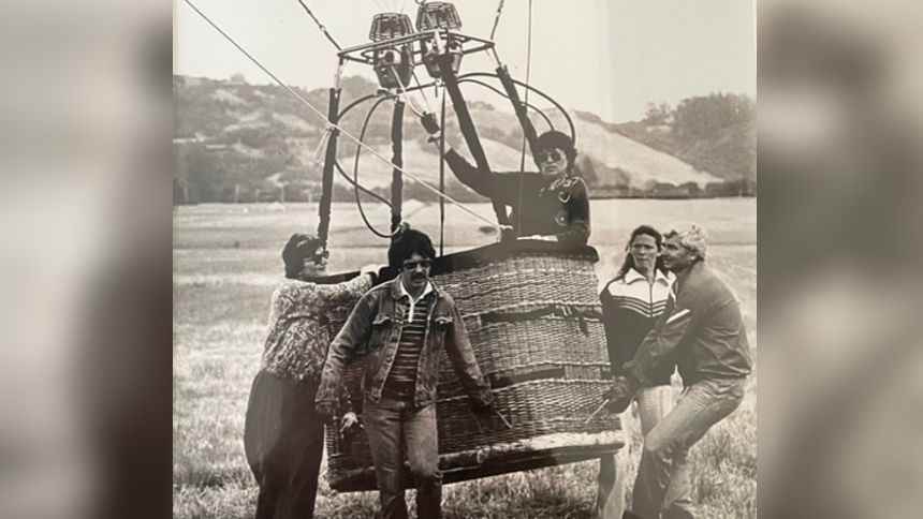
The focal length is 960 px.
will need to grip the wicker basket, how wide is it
~1.46 metres
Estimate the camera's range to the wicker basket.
~4.82 metres
